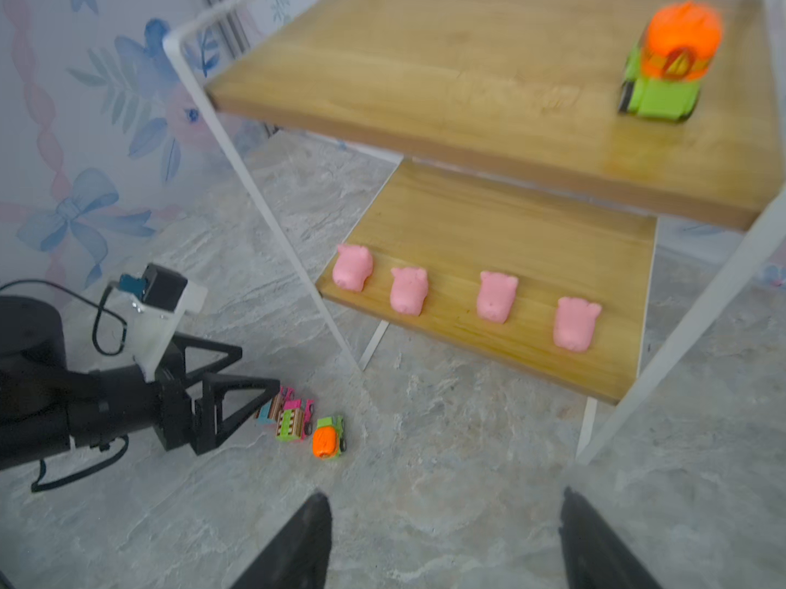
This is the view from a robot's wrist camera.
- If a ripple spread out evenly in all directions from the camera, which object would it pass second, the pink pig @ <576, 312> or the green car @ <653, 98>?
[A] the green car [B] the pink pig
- [B]
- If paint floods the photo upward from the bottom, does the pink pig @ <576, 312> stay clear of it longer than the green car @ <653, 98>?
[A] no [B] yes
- [A]
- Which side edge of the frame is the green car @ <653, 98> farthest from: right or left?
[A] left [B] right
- [A]
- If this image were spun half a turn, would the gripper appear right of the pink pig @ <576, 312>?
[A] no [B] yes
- [B]
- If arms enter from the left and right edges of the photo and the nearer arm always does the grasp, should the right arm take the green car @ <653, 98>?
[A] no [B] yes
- [B]
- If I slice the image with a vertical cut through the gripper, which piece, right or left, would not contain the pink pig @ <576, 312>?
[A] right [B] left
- [B]
